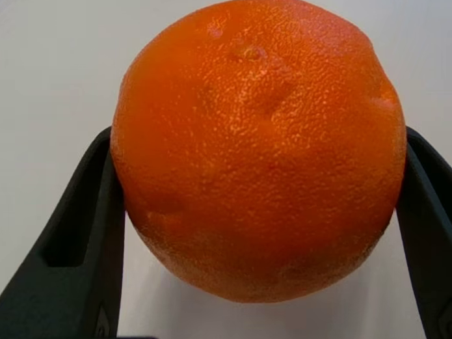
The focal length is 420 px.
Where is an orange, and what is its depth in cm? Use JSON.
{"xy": [259, 133], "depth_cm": 7.7}
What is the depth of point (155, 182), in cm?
8.4
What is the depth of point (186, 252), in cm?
8.7
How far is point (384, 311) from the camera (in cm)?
14.7
